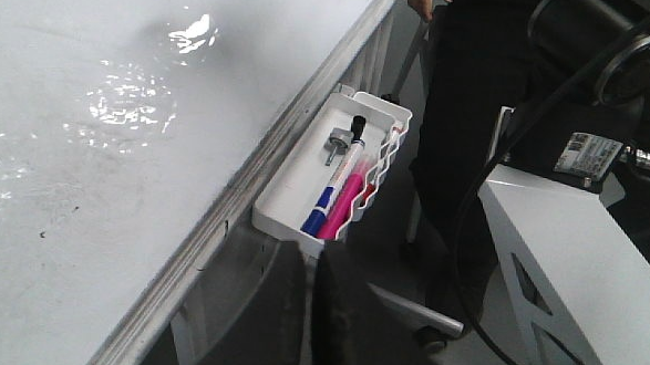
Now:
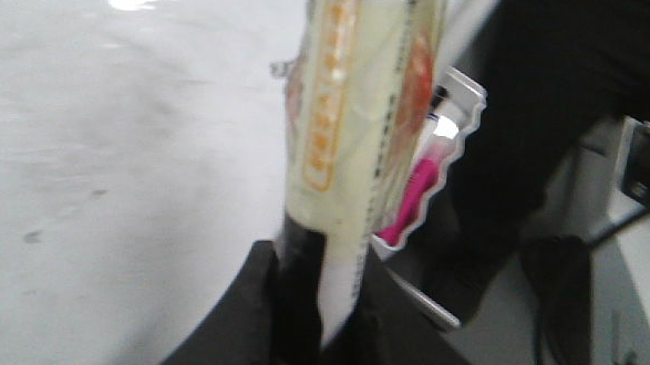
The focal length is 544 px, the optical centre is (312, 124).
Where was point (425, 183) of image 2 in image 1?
[354, 190]
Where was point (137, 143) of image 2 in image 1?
[96, 179]
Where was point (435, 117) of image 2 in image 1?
[361, 142]
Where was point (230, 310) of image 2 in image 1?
on the gripper
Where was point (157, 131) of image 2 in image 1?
[107, 170]
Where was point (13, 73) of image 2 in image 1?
[22, 150]
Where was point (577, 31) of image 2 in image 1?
[497, 47]
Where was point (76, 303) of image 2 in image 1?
[73, 269]
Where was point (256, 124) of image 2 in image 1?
[172, 159]
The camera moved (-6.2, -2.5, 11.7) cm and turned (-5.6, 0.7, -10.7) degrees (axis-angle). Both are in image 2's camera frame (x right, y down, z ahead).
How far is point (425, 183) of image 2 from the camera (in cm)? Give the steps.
Same point in image 1: (354, 190)
Lens distortion: small
Corrected for the turn = (354, 190) rotated by (5.6, -0.7, 10.7) degrees = (339, 143)
Parallax in x = 339 - 425 = -86 px
Pixels from centre = 339 - 312 = 27 px
Depth = (focal length × move right - pixels from centre × move ahead) / parallax = (544 × (-6.2) - 27 × 11.7) / (-86) = (-3372.8 - 315.9) / (-86) = -3688.7 / (-86) = 42.9 cm
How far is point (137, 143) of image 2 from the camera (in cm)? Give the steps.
Same point in image 1: (96, 179)
Lens distortion: small
Corrected for the turn = (96, 179) rotated by (5.6, -0.7, 10.7) degrees = (87, 84)
Parallax in y = 84 - 143 = -59 px
Pixels from centre = 84 - 124 = -40 px
Depth = (focal length × move down - pixels from centre × move ahead) / parallax = (544 × (-2.5) - (-40) × 11.7) / (-59) = (-1360 - (-468)) / (-59) = -892 / (-59) = 15.1 cm
